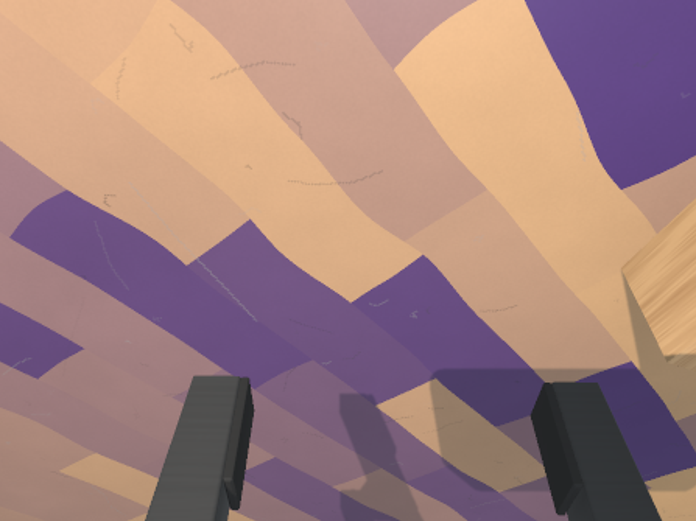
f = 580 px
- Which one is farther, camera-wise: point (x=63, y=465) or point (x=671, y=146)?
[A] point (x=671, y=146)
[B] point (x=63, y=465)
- B
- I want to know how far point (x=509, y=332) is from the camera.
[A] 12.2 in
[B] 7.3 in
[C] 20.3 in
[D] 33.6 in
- B
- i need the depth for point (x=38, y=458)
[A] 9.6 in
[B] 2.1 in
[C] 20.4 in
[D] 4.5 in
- A
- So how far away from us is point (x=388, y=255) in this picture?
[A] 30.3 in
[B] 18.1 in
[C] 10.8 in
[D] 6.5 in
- D
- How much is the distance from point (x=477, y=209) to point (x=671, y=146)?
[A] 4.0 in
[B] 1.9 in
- B
